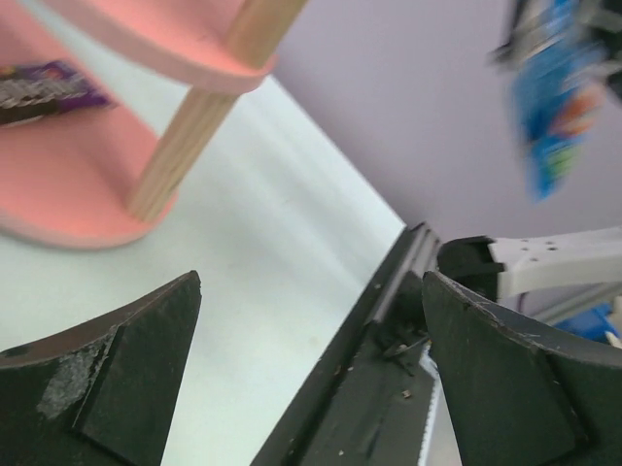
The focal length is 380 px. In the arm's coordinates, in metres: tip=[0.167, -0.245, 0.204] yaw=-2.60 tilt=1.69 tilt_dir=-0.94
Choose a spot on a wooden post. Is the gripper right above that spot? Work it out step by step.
Wooden post: pixel (262, 23)
Where the gripper would land: (133, 433)
Gap right in the picture ≈ -0.058 m (as if seen from straight overhead; perspective puts the point's pixel right of the landing spot)
Gap up in the picture ≈ 0.146 m
Picture right, in the arm's axes = (cos(yaw), sin(yaw)) = (cos(-2.60), sin(-2.60)) = (-0.857, -0.516)
Picture up, in the arm's axes = (-sin(yaw), cos(yaw)) = (0.516, -0.857)
Move = gap right * picture right + gap up * picture up = -0.058 * (-0.857, -0.516) + 0.146 * (0.516, -0.857) = (0.125, -0.095) m
Target = tip + move = (0.167, -0.245) + (0.125, -0.095) = (0.292, -0.340) m
Length of the move = sqrt(0.125^2 + (-0.095)^2) = 0.157 m
Lined up (within 0.02 m)? 0.157 >= 0.02, so no
